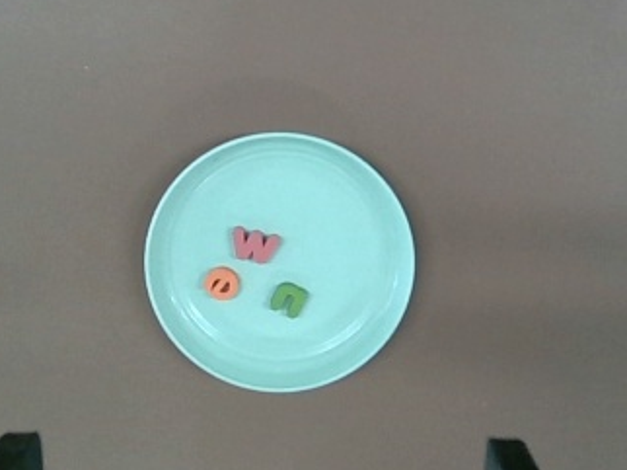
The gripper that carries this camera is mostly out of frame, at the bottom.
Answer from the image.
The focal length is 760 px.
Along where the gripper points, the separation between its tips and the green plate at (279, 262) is 41.0 centimeters.
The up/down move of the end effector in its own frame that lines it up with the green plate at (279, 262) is 5.0 centimeters down.
